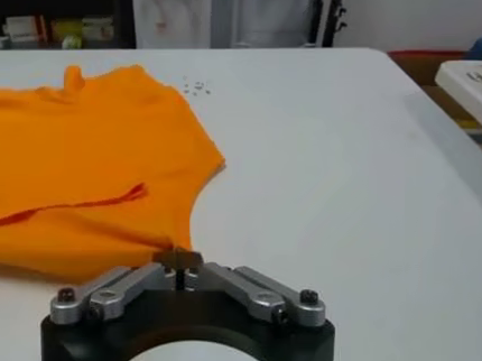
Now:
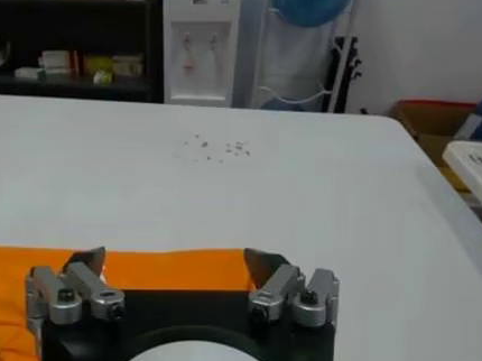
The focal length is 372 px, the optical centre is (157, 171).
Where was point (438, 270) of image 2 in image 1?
[433, 205]
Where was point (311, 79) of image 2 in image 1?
[293, 33]
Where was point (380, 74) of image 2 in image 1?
[366, 24]
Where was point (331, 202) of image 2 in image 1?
[304, 138]
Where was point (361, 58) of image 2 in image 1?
[345, 7]
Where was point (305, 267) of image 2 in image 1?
[270, 211]
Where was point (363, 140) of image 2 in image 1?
[344, 72]
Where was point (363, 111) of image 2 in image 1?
hidden
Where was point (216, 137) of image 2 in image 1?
[175, 78]
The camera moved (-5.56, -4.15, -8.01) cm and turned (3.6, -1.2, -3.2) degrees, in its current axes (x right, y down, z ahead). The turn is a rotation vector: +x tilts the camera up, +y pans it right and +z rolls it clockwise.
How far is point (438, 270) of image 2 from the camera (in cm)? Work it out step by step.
Same point in image 1: (433, 205)
Lens distortion: small
With the camera's turn undone = (433, 205) rotated by (-3.6, 1.2, 3.2) degrees = (445, 245)
Shift in y = 245 − 270 = -25 px
Pixels from centre = 245 − 171 = 74 px
Depth = (focal length × move down − pixels from centre × move ahead) ÷ shift = (372 × (-4.15) − 74 × (-8.01)) ÷ (-25) = (-1543.8 − (-592.74)) ÷ (-25) = -951.06 ÷ (-25) = 38.0 cm
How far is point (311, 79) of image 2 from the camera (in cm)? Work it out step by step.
Same point in image 1: (293, 33)
Lens distortion: small
With the camera's turn undone = (293, 33) rotated by (-3.6, 1.2, 3.2) degrees = (306, 66)
Shift in y = 66 − 79 = -13 px
Pixels from centre = 66 − 171 = -105 px
Depth = (focal length × move down − pixels from centre × move ahead) ÷ shift = (372 × (-4.15) − (-105) × (-8.01)) ÷ (-13) = (-1543.8 − 841.05) ÷ (-13) = -2384.85 ÷ (-13) = 183.4 cm
